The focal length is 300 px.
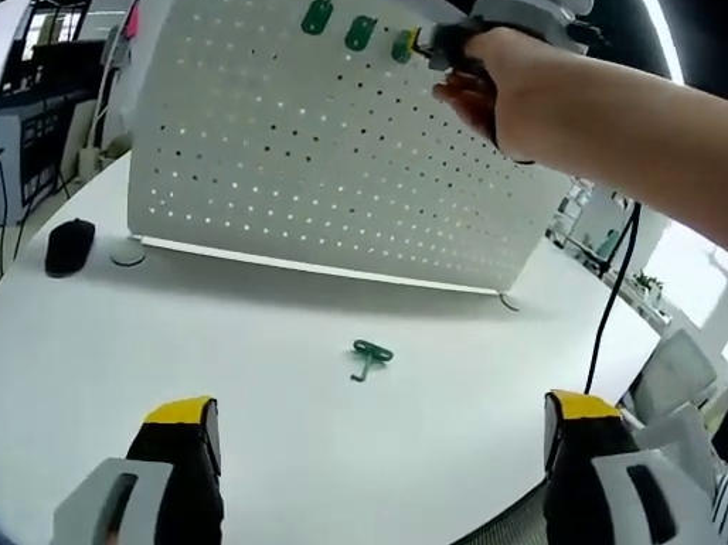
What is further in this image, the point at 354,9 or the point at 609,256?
the point at 609,256

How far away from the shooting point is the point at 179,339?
0.24 metres

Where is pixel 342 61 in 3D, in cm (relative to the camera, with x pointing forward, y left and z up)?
(27.1, 2.7, 23.2)

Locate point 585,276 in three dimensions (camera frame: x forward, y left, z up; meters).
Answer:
(1.327, -1.218, -0.037)

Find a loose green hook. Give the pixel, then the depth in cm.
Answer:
(370,357), 31.8 cm

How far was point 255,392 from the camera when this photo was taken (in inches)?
9.13

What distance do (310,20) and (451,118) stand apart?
0.721 feet

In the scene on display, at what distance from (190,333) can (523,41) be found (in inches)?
13.56

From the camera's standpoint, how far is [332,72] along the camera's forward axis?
10.89 inches

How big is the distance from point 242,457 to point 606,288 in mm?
1976

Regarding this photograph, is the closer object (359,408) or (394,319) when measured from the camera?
(359,408)

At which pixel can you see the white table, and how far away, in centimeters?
[251, 380], 24.1 centimeters

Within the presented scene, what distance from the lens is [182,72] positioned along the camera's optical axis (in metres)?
0.22

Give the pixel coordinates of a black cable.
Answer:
(615,292)

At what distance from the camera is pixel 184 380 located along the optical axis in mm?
209

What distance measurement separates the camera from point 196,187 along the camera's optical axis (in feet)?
1.00

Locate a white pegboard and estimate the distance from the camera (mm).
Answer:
[305,138], 315 mm

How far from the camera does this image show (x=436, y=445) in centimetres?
24.7

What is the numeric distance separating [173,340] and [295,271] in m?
0.20

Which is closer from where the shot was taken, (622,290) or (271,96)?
(271,96)

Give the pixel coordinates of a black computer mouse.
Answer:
[68, 247]

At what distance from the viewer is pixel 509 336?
474 millimetres
